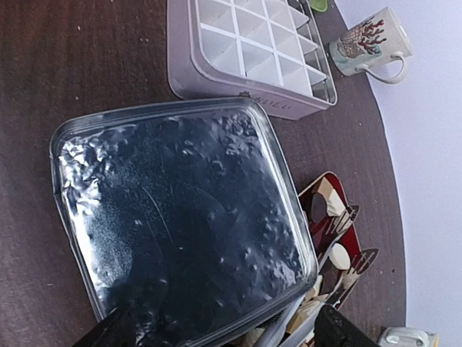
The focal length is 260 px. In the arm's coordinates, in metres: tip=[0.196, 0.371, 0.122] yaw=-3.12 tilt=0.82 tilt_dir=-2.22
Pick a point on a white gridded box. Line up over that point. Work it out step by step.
White gridded box: at (254, 48)
Where the gripper would land: (161, 291)
Gap right in the image ≈ 0.077 m
Gap up in the image ≈ 0.199 m
Image right, in the arm's axes = (cos(yaw), sin(yaw)) = (cos(-3.12), sin(-3.12)) = (-1.000, -0.022)
Image up, in the arm's axes = (-sin(yaw), cos(yaw)) = (0.022, -1.000)
Move = gap right * image right + gap up * image up = 0.077 * (-1.000, -0.022) + 0.199 * (0.022, -1.000) = (-0.073, -0.201) m
Goal = tip + move = (0.196, 0.371) + (-0.073, -0.201) = (0.123, 0.170) m
Distance to move = sqrt((-0.073)^2 + (-0.201)^2) = 0.214 m
Lined up before the move (within 0.02 m)? 0.214 >= 0.02, so no
